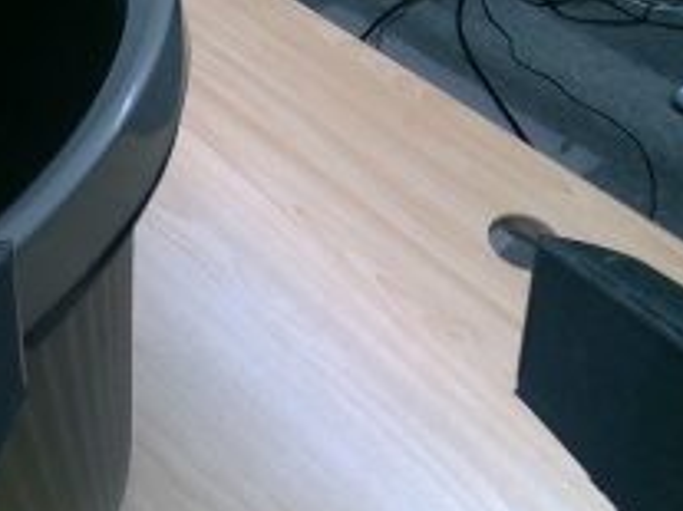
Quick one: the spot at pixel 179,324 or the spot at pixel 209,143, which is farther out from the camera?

The spot at pixel 209,143.

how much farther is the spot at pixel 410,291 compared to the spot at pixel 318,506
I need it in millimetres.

95 mm.

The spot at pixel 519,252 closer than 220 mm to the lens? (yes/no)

No.

